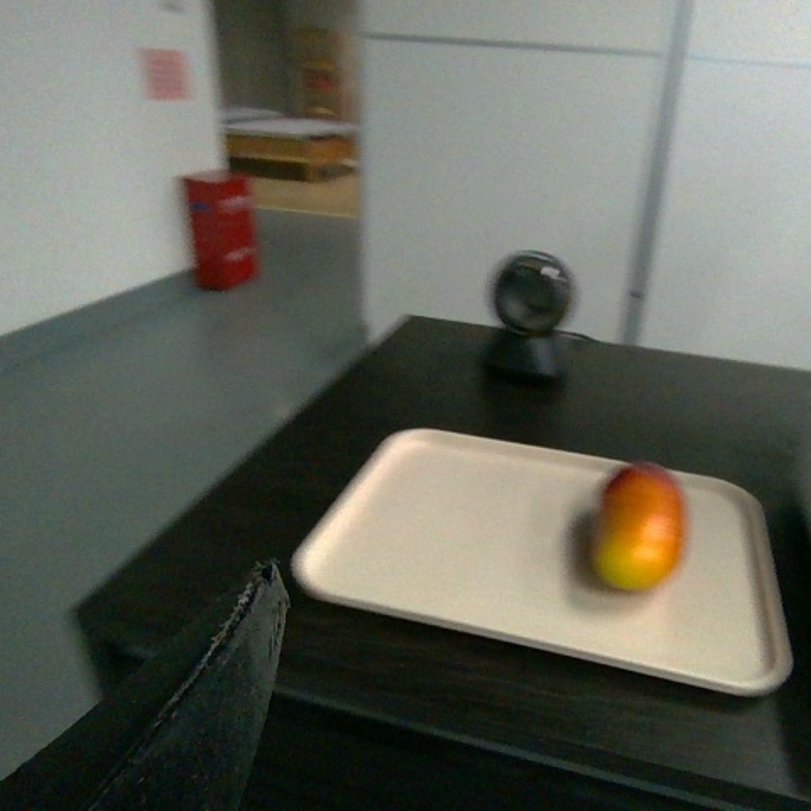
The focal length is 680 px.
Determine the axial distance between the fingertips and the beige tray at (x=457, y=531). Report lengths in centimetres. 30.8
From the wrist camera view, is the beige tray at (x=457, y=531) on the gripper's left side? Return a boolean. true
